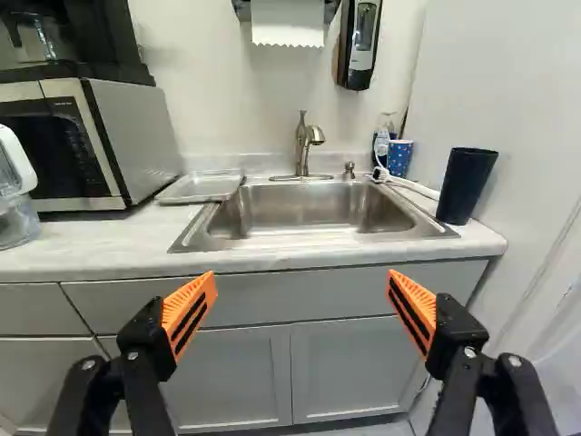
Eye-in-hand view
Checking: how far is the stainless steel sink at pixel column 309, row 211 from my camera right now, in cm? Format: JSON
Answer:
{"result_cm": 87.7}
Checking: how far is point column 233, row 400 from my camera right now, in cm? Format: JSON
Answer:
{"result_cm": 66.8}
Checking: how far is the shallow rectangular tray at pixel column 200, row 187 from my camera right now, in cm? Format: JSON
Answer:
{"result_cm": 76.1}
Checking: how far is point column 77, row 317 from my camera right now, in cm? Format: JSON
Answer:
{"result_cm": 45.9}
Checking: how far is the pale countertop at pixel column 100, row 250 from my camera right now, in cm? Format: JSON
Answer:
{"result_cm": 44.8}
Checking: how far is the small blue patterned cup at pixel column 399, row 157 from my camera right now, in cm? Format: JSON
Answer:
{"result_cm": 79.6}
